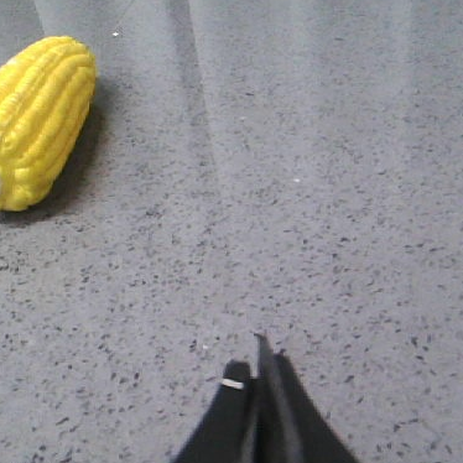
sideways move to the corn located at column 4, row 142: left: 11 centimeters
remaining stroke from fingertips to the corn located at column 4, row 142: 15 centimeters
